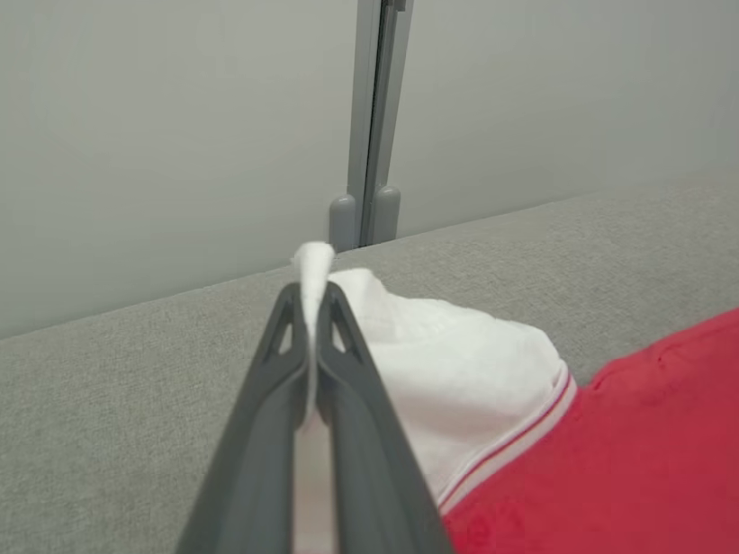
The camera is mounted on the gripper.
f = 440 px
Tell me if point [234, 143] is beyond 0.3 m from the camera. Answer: Yes.
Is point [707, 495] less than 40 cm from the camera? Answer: Yes.
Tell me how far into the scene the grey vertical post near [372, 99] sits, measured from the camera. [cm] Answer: 54.5 cm.
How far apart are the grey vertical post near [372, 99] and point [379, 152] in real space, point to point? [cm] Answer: 7.4 cm.
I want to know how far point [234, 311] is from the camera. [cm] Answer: 28.0 cm.
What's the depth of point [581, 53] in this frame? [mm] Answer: 627 mm.
